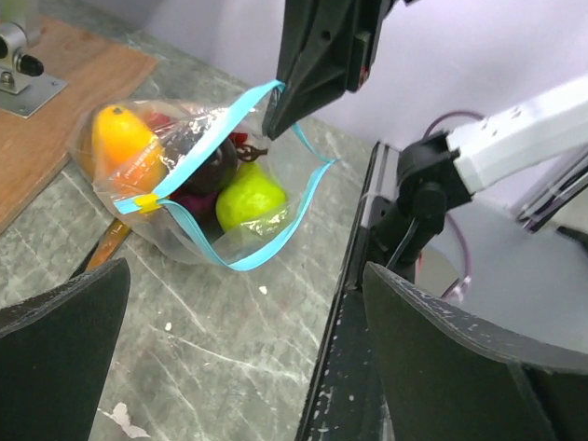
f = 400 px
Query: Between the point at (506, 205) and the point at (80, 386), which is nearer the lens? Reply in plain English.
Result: The point at (80, 386) is the nearer one.
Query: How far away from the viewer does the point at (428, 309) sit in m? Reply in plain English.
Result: Close to 0.099 metres.
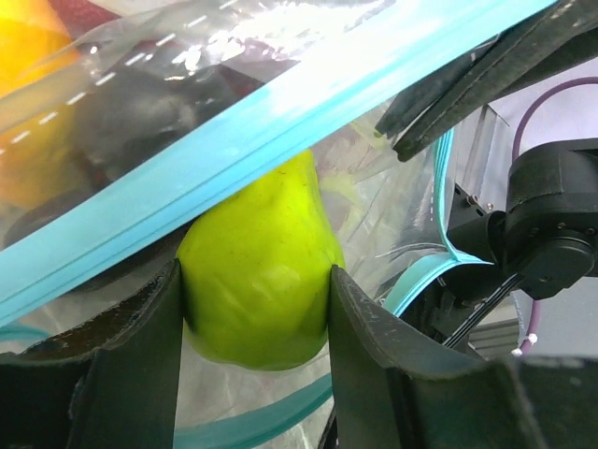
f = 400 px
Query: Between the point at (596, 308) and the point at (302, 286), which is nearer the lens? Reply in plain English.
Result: The point at (302, 286) is the nearer one.
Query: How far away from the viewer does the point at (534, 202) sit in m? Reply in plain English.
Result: Close to 0.253 metres.
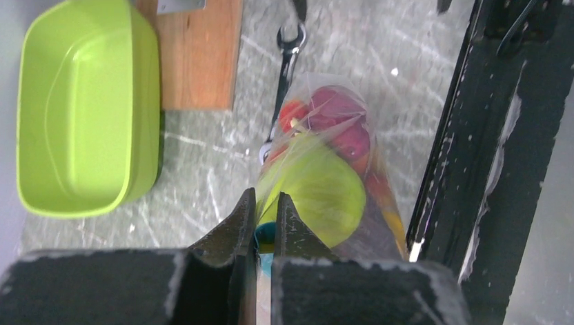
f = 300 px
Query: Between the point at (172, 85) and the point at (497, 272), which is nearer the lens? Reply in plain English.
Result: The point at (497, 272) is the nearer one.
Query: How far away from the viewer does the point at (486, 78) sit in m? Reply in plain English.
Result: Close to 0.375 metres.
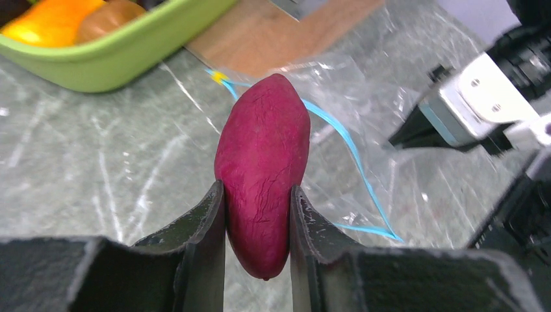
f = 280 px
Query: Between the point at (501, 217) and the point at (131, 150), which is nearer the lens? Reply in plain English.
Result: The point at (131, 150) is the nearer one.
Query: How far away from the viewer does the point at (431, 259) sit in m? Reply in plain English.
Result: Close to 0.033 metres.
